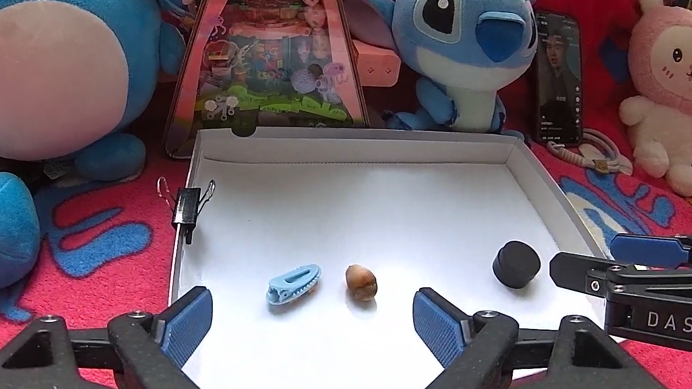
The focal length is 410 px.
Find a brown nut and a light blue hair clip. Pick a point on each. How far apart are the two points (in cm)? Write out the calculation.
Brown nut: pixel (360, 280), depth ≈ 24.1 cm
Light blue hair clip: pixel (285, 288), depth ≈ 22.8 cm
Gap in the image plane ≈ 4.5 cm
Depth gap = 24.1 − 22.8 = 1.3 cm
Total distance = √(gap in the image plane² + depth gap²) = √(4.5² + 1.3²) = 4.7 cm
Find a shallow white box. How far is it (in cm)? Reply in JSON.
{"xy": [424, 209], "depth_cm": 31.5}
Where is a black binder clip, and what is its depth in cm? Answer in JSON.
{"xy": [189, 202], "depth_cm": 24.7}
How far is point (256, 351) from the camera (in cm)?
21.2
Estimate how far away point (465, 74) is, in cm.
31.8
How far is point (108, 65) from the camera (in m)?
0.246
